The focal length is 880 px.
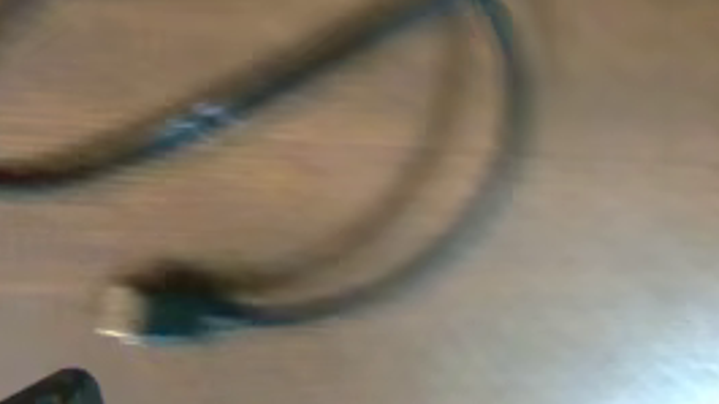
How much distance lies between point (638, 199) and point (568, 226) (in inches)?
0.96

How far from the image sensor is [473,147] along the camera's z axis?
10.03 inches

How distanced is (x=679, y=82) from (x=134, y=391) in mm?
179

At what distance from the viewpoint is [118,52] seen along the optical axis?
0.24 meters

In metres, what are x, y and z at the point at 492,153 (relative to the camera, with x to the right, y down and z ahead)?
(0.039, -0.014, 0.256)

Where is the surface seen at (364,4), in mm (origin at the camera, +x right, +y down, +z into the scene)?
(2, -55, 246)

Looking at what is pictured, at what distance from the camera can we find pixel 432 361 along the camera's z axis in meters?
0.26

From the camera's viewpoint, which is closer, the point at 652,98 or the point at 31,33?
the point at 31,33

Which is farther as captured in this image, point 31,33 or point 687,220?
point 687,220

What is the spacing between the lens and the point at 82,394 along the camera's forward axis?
97 millimetres

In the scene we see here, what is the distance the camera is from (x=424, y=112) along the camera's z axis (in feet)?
0.83

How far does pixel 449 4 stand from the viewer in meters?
0.25

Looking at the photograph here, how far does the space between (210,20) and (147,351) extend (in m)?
0.09

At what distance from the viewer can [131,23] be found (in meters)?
0.24

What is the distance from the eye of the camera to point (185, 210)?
0.25 m

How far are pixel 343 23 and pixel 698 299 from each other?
0.14m

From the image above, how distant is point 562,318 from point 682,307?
1.59 inches

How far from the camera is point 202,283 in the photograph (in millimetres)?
250

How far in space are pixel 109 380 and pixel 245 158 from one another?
6.7 cm

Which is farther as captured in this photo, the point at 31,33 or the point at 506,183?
the point at 506,183

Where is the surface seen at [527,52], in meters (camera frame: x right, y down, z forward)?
(0.050, -0.044, 0.254)
